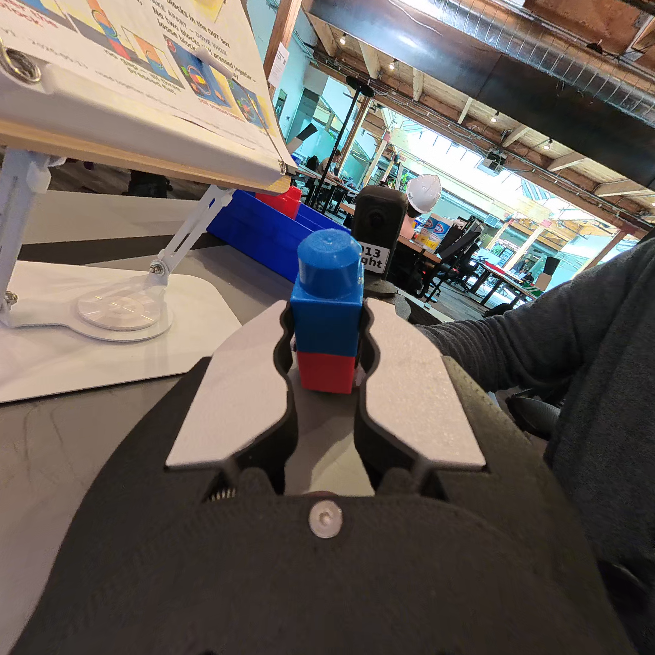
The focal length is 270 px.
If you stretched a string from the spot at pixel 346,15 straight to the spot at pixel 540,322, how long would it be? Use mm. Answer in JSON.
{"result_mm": 4998}

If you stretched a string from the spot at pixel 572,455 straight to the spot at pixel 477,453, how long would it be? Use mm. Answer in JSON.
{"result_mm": 366}

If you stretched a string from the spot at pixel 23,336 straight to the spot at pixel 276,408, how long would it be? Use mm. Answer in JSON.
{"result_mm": 244}

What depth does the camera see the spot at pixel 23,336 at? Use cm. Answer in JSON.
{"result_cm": 20.0}

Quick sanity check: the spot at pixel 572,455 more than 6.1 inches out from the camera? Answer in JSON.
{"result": true}

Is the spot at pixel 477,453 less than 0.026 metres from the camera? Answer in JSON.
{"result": false}

